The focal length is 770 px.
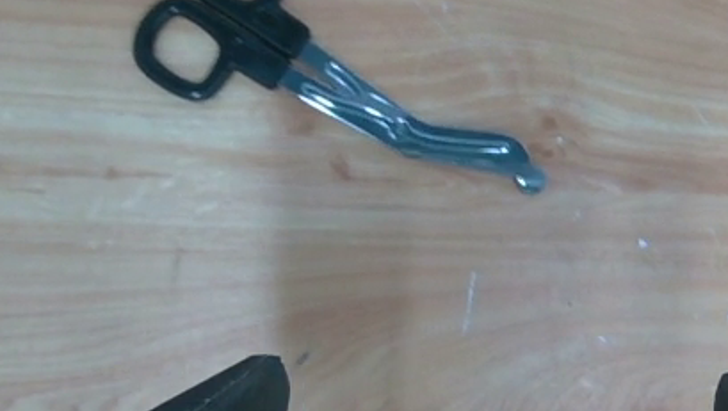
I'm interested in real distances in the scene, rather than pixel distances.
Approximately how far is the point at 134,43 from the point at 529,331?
16.9 cm

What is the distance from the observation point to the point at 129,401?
0.28 metres

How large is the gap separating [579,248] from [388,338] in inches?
3.11

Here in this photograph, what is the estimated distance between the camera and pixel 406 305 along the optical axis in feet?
0.92

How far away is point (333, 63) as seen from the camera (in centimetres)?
27.9

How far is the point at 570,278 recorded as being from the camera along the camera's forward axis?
281 millimetres

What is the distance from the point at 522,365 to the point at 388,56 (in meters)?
0.12

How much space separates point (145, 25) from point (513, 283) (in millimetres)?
153

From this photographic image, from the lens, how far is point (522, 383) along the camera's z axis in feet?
0.91

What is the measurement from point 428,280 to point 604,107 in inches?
3.67

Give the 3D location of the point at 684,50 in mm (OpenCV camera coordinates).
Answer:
(123, -60, 287)

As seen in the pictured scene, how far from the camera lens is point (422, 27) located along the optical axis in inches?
11.19

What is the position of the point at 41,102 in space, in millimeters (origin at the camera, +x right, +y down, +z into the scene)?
(-104, -33, 279)

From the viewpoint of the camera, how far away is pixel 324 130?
28.2 cm

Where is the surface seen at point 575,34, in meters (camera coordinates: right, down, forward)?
(0.079, -0.064, 0.286)

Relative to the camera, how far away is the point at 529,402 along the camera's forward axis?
0.28 meters

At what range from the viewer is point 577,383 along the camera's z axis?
0.28 meters

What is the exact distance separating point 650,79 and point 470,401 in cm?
14.0
